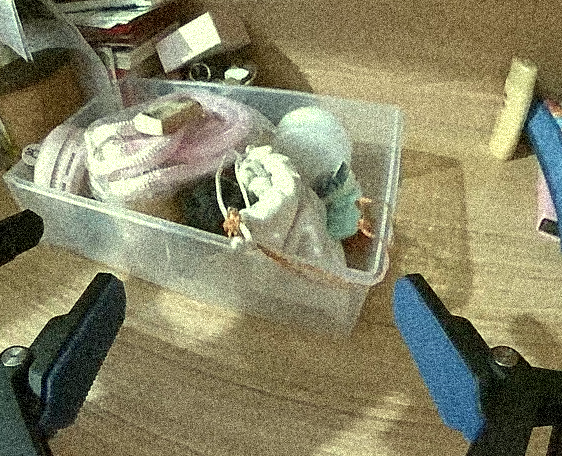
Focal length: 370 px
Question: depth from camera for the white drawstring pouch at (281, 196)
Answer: approx. 190mm

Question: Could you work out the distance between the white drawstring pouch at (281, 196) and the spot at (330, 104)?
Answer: approx. 121mm

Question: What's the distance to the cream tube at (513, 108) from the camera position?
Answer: approx. 285mm

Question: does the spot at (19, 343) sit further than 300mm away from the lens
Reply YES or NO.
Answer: NO

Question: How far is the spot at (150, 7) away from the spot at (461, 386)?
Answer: approx. 362mm

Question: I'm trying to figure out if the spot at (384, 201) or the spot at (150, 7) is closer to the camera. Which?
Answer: the spot at (384, 201)

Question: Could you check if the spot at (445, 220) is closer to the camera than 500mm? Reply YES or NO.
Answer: YES

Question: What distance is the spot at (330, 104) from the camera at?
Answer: approx. 274mm

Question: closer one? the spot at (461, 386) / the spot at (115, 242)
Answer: the spot at (461, 386)

